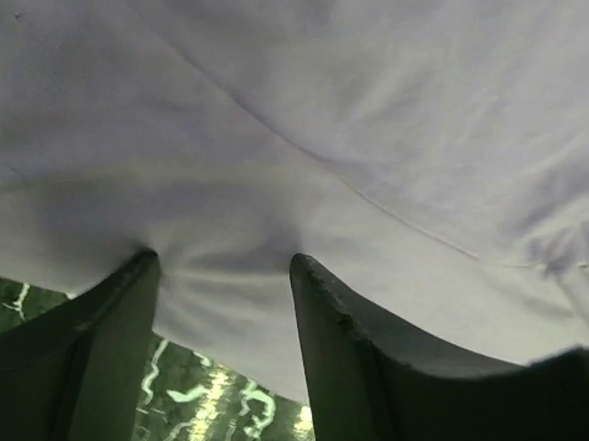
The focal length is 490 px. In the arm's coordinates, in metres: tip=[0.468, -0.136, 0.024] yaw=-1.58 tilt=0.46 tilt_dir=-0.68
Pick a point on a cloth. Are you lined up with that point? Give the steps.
Cloth: at (372, 87)
Where the gripper would land: (213, 252)
Offset right in the image: about 0.047 m
Offset up in the image: about 0.050 m
Image right, in the arm's axes = (cos(yaw), sin(yaw)) = (cos(-1.58), sin(-1.58)) = (-0.009, -1.000)
Image up, in the arm's axes = (-sin(yaw), cos(yaw)) = (1.000, -0.009)
Move = offset right * image right + offset up * image up = 0.047 * (-0.009, -1.000) + 0.050 * (1.000, -0.009) = (0.050, -0.047) m
New position = tip + move = (0.468, -0.136) + (0.050, -0.047) = (0.518, -0.183) m
Length of the move = sqrt(0.050^2 + (-0.047)^2) = 0.069 m
Lined up (within 0.02 m)? 0.069 >= 0.02, so no
